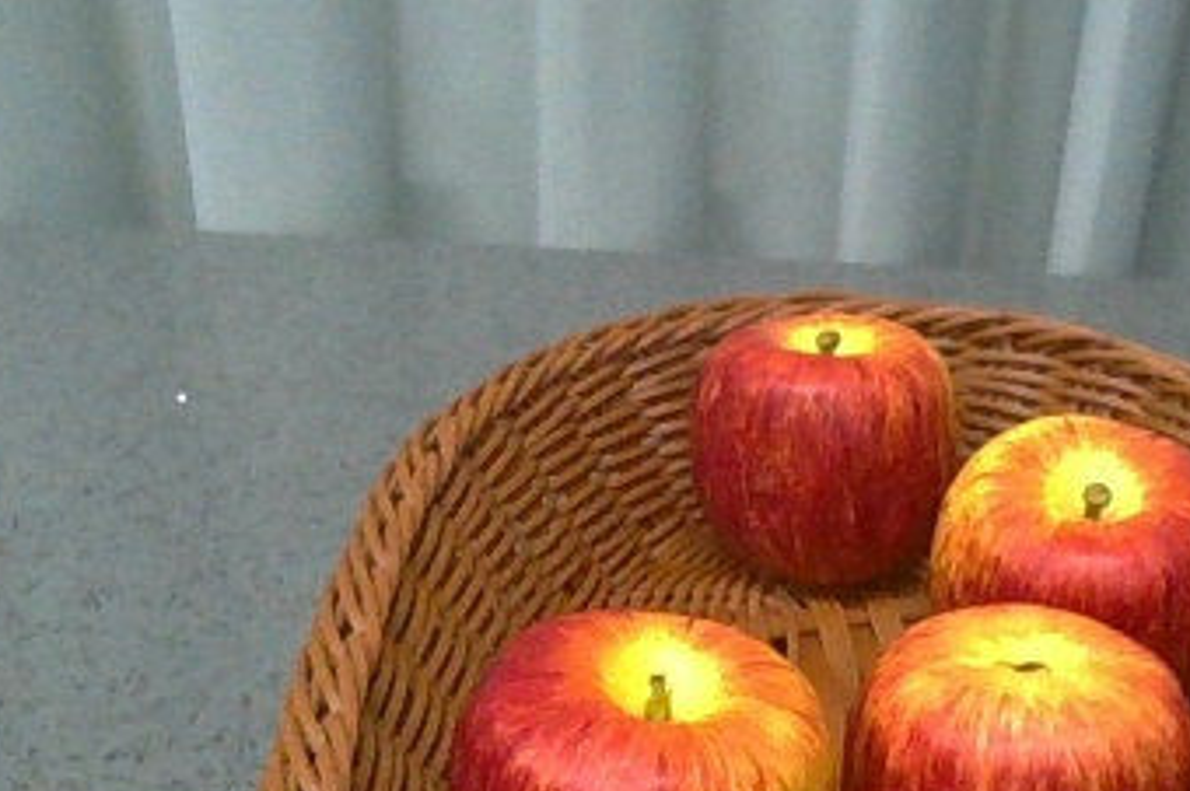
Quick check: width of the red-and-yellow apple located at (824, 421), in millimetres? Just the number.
68
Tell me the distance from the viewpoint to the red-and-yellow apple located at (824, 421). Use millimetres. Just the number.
340
